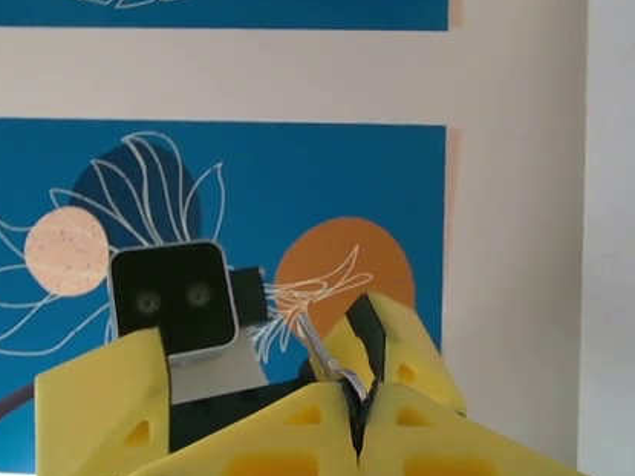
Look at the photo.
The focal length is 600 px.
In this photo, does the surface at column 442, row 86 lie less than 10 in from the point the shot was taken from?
nope
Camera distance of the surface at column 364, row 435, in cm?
approximately 7.5 cm
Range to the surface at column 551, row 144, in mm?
approximately 654 mm
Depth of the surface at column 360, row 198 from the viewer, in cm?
approximately 67.8 cm
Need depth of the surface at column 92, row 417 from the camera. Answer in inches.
approximately 5.1 in
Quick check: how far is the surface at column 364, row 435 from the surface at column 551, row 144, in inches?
approximately 25.4 in
